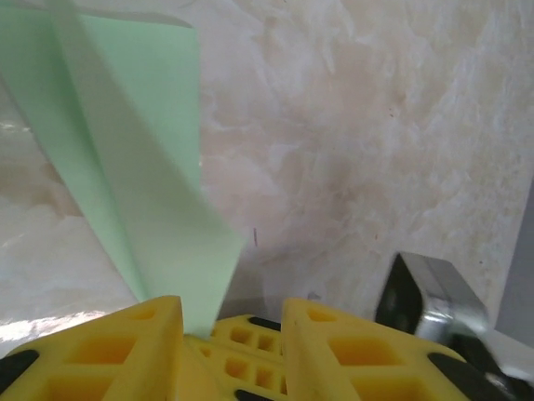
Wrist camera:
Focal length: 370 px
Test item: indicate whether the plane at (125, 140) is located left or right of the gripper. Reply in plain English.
The plane at (125, 140) is positioned to the gripper's left.
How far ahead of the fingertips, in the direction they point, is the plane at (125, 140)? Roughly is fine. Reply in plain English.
To be level with the plane at (125, 140), the gripper must still advance 7 centimetres.
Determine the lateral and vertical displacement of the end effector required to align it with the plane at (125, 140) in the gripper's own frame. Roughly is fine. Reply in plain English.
To line the gripper up with the plane at (125, 140) in its own frame, it should move 4 centimetres to the left and 2 centimetres up.
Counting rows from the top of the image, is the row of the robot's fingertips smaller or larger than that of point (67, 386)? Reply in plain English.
The row number is smaller for the robot's fingertips.
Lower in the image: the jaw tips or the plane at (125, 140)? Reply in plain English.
In the image, the jaw tips appear lower than the plane at (125, 140).
